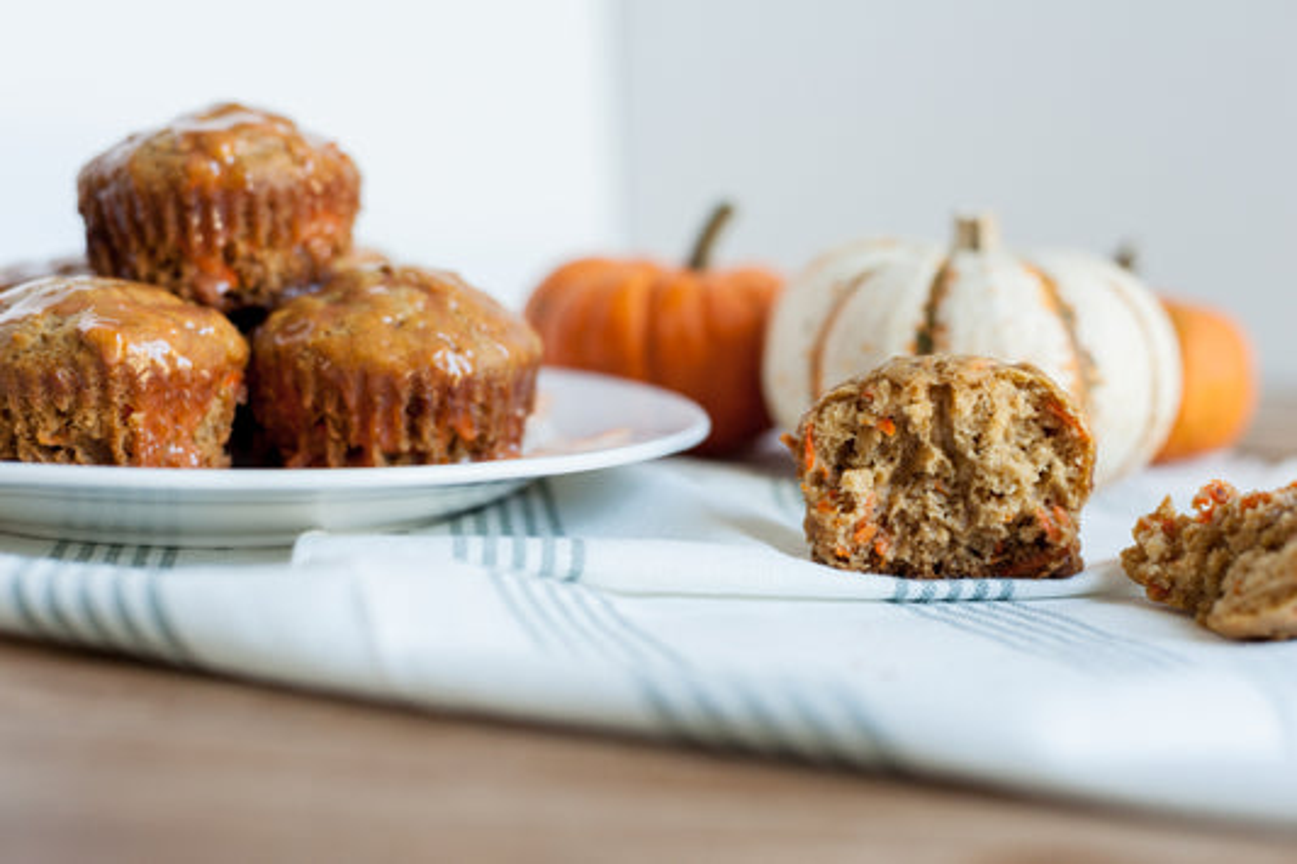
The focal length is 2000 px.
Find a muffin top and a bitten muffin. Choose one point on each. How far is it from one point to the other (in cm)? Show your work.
Muffin top: pixel (402, 324), depth ≈ 47.8 cm
Bitten muffin: pixel (945, 470), depth ≈ 44.5 cm
Gap across the image ≈ 12.9 cm
Depth gap = 47.8 − 44.5 = 3.3 cm
Distance = √(gap across the image² + depth gap²) = √(12.9² + 3.3²) = 13.3 cm
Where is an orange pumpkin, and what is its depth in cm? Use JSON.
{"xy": [667, 329], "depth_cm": 63.8}
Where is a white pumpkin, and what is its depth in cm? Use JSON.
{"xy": [981, 320], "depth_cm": 54.4}
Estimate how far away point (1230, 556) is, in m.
0.423
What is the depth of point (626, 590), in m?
0.426
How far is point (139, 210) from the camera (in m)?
0.477
